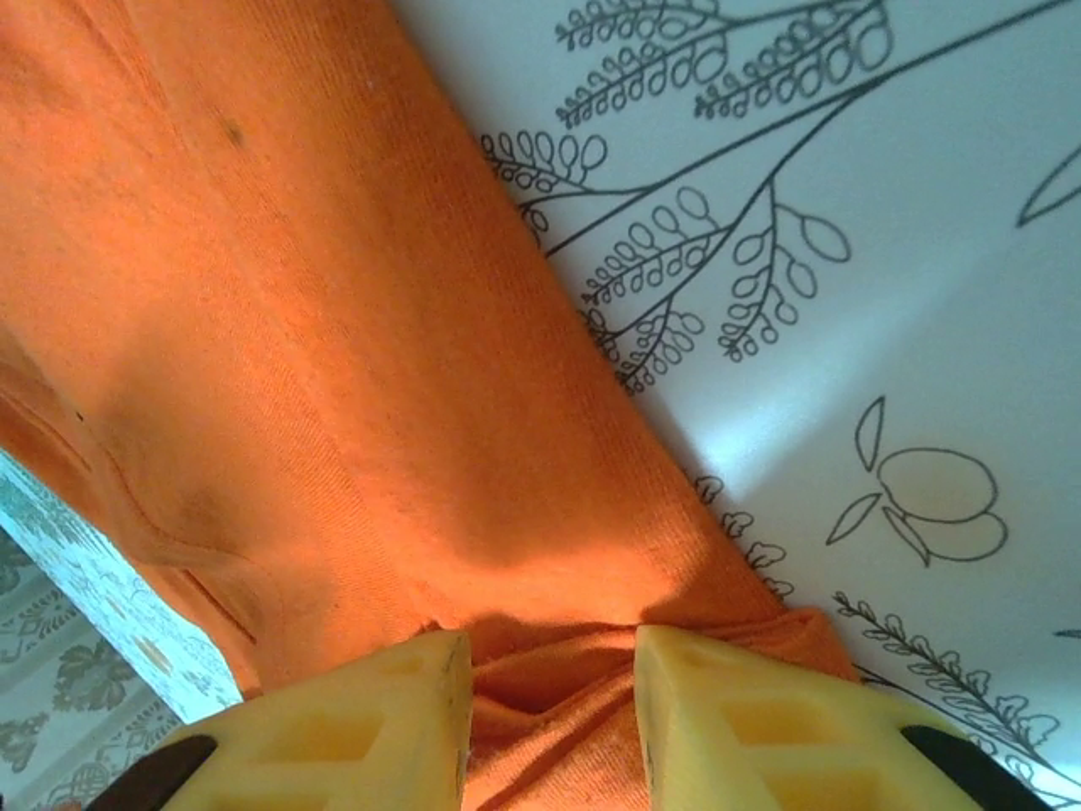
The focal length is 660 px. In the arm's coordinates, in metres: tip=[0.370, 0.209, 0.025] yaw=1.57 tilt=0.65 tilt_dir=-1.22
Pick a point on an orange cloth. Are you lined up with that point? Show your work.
Orange cloth: pixel (298, 362)
Where the gripper would land if it went straight down: (564, 642)
Gap right in the image ≈ -0.046 m
Gap up in the image ≈ 0.033 m
Image right, in the arm's axes = (cos(yaw), sin(yaw)) = (cos(1.57), sin(1.57)) = (0.001, 1.000)
Image up, in the arm's axes = (-sin(yaw), cos(yaw)) = (-1.000, 0.001)
Move = gap right × image right + gap up × image up = -0.046 × (0.001, 1.000) + 0.033 × (-1.000, 0.001) = (-0.033, -0.046) m
New position = tip + move = (0.370, 0.209) + (-0.033, -0.046) = (0.337, 0.163) m
Length of the move = √((-0.033)² + (-0.046)²) = 0.057 m
Lined up (within 0.02 m)? 0.057 ≥ 0.02, so no
